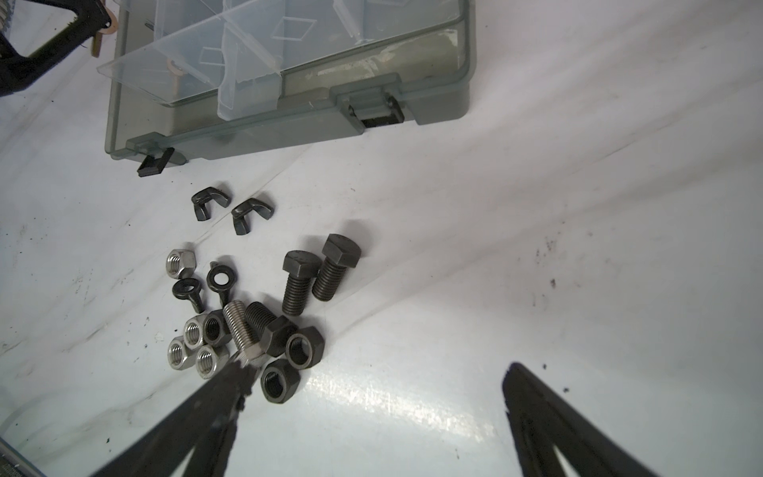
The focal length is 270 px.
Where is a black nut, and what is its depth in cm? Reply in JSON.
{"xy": [279, 380], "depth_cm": 19.8}
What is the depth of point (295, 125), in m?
0.167
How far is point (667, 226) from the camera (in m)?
0.126
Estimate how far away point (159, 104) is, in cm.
26.6
